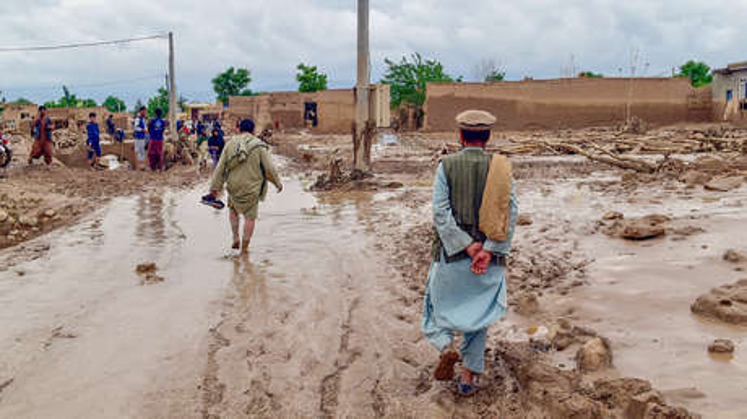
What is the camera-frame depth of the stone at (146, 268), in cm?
595.1
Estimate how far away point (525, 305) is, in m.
4.520
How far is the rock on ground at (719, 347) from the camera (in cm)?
329.9
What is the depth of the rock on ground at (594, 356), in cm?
338.6
